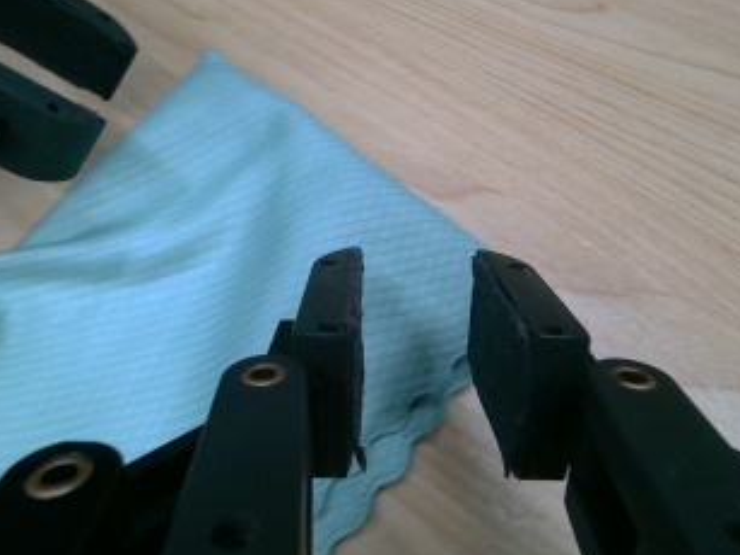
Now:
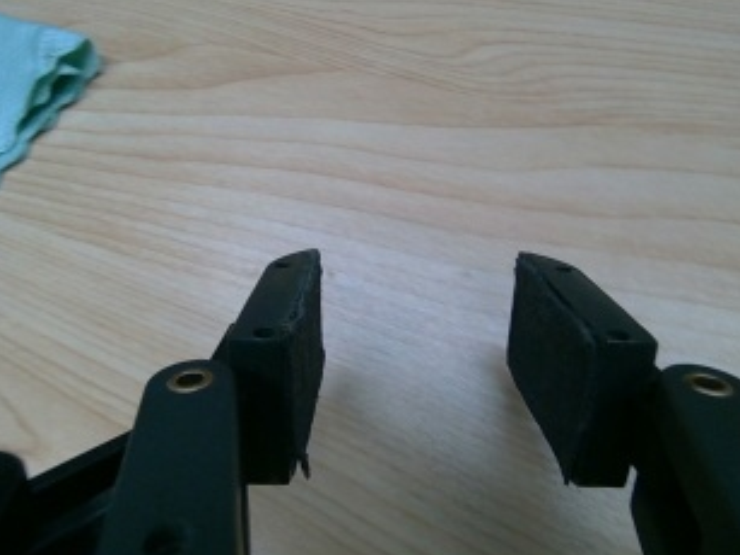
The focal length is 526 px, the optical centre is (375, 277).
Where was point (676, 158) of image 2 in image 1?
out of view
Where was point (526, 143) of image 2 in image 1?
out of view
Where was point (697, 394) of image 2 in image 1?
on the gripper
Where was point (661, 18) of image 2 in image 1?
out of view
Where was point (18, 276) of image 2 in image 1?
out of view
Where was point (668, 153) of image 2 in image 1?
out of view
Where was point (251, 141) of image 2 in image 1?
out of view
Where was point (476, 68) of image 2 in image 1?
out of view
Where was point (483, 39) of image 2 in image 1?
out of view
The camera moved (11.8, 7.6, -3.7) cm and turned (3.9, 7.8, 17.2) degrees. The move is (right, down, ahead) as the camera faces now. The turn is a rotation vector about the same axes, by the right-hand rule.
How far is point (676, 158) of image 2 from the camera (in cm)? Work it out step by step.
Same point in image 1: out of view, so can't triangulate
Depth ≈ 13.9 cm
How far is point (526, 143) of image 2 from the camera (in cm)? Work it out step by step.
Same point in image 1: out of view, so can't triangulate
Depth ≈ 14.6 cm
